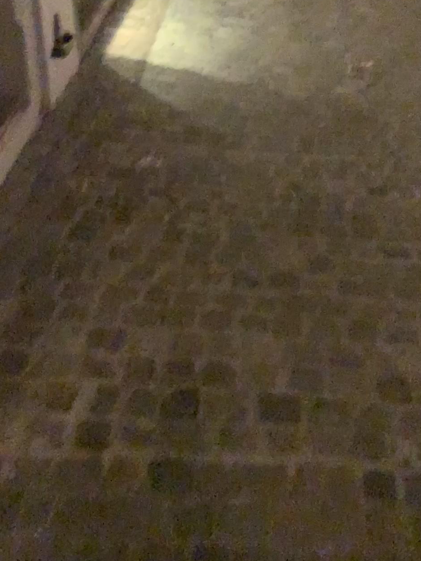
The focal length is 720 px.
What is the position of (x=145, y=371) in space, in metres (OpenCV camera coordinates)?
(-0.16, 0.22, 1.82)

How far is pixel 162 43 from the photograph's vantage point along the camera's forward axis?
3.90 m

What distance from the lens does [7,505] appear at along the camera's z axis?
150cm

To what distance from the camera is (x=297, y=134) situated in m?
3.03

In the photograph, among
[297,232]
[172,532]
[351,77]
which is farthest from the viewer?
[351,77]

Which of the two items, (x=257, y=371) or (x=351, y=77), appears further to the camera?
(x=351, y=77)

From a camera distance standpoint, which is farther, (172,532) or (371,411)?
(371,411)

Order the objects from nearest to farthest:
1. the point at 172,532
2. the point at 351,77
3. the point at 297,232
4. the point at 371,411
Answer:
the point at 172,532
the point at 371,411
the point at 297,232
the point at 351,77

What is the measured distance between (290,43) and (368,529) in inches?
126

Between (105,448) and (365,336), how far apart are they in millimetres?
772

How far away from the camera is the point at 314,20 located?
4481mm

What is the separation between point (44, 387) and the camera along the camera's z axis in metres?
1.76

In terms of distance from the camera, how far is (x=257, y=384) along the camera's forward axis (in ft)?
5.91

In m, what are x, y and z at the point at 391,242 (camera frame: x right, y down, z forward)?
(0.60, -0.13, 2.37)

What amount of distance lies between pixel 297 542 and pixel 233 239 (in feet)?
3.61

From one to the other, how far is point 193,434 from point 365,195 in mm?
1316

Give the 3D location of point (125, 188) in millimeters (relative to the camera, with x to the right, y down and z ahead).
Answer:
(-302, -326, 2560)

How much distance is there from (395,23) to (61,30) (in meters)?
2.33

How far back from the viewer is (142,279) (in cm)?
212

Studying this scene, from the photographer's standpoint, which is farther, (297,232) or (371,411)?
(297,232)

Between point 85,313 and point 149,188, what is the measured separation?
2.41ft

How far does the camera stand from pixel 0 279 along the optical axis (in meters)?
2.08

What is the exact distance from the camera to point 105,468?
5.17ft
